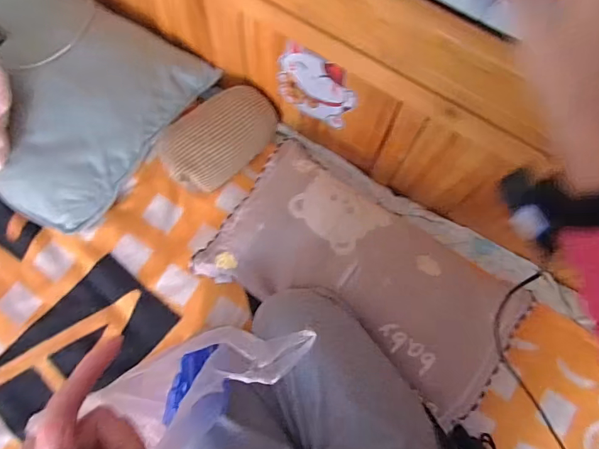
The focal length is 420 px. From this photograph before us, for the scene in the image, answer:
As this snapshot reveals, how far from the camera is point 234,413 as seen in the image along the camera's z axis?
1.910 feet

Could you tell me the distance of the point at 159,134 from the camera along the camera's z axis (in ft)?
2.57

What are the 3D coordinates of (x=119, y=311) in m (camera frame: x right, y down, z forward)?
(-0.322, 0.154, 0.751)

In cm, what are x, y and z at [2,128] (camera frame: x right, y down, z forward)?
(-50.1, -16.3, 70.1)

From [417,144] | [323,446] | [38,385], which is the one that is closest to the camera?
[323,446]

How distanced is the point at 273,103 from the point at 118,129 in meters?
0.29

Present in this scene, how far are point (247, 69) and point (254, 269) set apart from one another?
364 mm

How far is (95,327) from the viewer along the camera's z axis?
2.446ft

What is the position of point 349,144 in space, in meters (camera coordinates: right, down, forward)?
(0.092, -0.150, 0.774)

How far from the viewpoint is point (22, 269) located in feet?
2.52

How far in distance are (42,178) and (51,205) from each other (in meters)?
0.05

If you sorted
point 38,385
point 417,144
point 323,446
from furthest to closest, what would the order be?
1. point 38,385
2. point 417,144
3. point 323,446

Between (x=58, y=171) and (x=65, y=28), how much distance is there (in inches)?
11.36

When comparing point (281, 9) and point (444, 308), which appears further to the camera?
point (444, 308)

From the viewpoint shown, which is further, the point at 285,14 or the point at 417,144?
the point at 417,144

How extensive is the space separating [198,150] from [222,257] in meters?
0.20

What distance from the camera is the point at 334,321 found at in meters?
0.62

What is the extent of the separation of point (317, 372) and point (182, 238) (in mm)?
368

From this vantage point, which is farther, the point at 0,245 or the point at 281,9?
the point at 0,245

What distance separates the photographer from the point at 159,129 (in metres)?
0.78

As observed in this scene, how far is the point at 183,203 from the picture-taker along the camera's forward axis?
79.9 cm

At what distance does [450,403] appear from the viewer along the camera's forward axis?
64.9 centimetres

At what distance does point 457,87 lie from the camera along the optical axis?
50.4 cm
